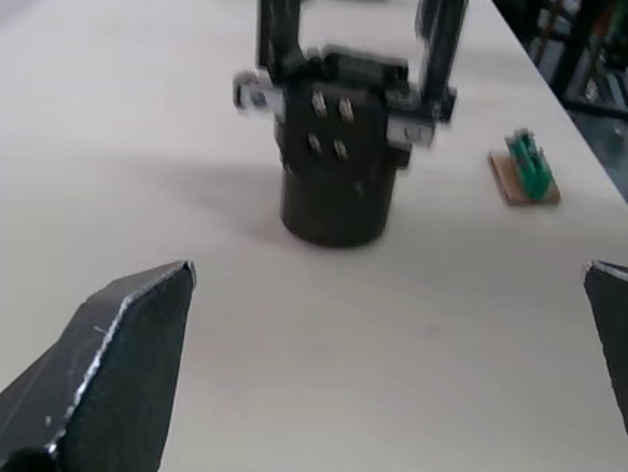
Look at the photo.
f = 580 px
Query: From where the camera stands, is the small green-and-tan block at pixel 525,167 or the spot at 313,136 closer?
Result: the spot at 313,136
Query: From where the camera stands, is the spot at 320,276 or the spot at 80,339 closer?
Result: the spot at 80,339
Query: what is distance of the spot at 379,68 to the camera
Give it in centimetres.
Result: 23 centimetres
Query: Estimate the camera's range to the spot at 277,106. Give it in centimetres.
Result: 22 centimetres
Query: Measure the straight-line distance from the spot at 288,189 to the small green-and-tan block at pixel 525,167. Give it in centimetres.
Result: 13 centimetres
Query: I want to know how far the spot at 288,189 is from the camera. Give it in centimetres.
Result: 24 centimetres
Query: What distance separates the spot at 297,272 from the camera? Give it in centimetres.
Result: 23 centimetres
